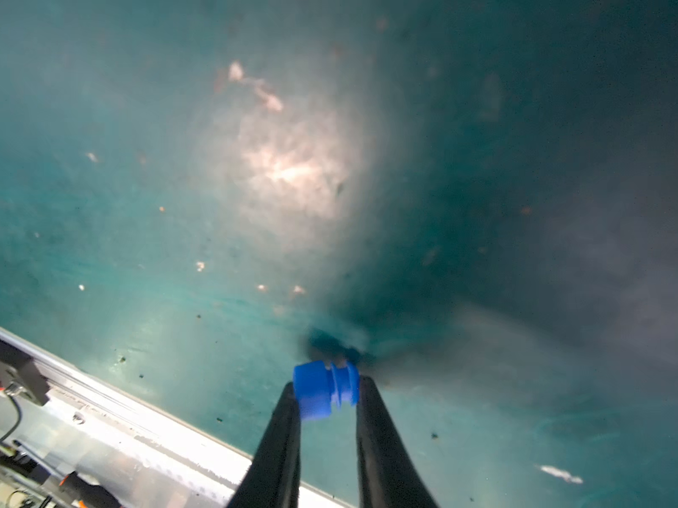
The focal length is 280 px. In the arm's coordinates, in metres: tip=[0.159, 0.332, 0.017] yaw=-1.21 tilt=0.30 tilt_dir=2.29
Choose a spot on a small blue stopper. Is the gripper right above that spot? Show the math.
Small blue stopper: pixel (323, 391)
Where the gripper would land: (323, 400)
Error right in the picture ≈ 0.002 m
Error up in the picture ≈ 0.013 m
Picture right, in the arm's axes = (cos(yaw), sin(yaw)) = (cos(-1.21), sin(-1.21)) = (0.353, -0.936)
Picture up, in the arm's axes = (-sin(yaw), cos(yaw)) = (0.936, 0.353)
Move = error right × picture right + error up × picture up = 0.002 × (0.353, -0.936) + 0.013 × (0.936, 0.353) = (0.013, 0.003) m
Target = tip + move = (0.159, 0.332) + (0.013, 0.003) = (0.172, 0.335) m
Distance to move = √(0.013² + 0.003²) = 0.013 m
Lined up (within 0.02 m)? 0.013 < 0.02, so yes
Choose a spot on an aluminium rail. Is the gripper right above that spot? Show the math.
Aluminium rail: pixel (144, 423)
Where the gripper would land: (323, 400)
Error right in the picture ≈ -0.132 m
Error up in the picture ≈ -0.115 m
Picture right, in the arm's axes = (cos(yaw), sin(yaw)) = (cos(-1.21), sin(-1.21)) = (0.353, -0.936)
Picture up, in the arm's axes = (-sin(yaw), cos(yaw)) = (0.936, 0.353)
Move = error right × picture right + error up × picture up = -0.132 × (0.353, -0.936) + (-0.115) × (0.936, 0.353) = (-0.154, 0.083) m
Target = tip + move = (0.159, 0.332) + (-0.154, 0.083) = (0.005, 0.415) m
Distance to move = √((-0.154)² + 0.083²) = 0.175 m
Lined up (within 0.02 m)? 0.175 ≥ 0.02, so no
